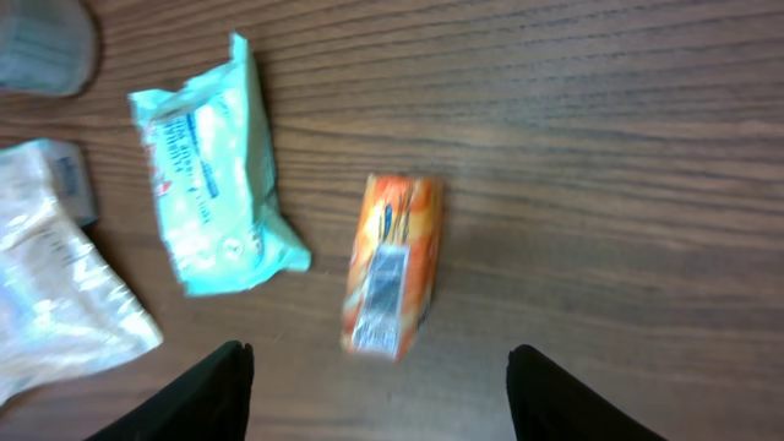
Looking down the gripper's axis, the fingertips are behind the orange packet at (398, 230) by 65 mm.
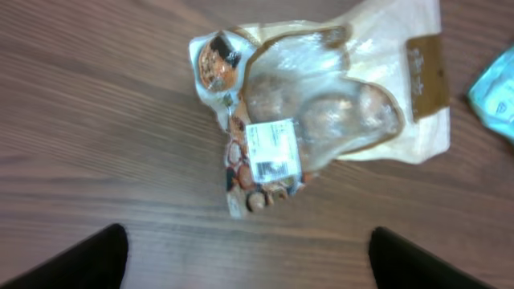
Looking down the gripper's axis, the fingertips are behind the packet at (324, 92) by 134 mm.
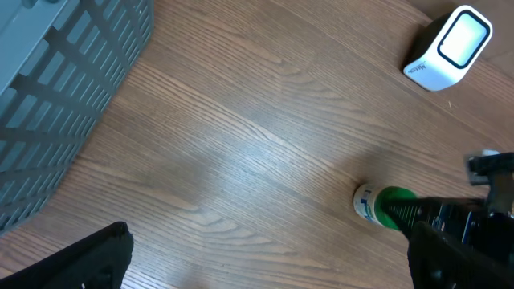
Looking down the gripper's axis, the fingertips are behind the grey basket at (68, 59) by 137 mm.
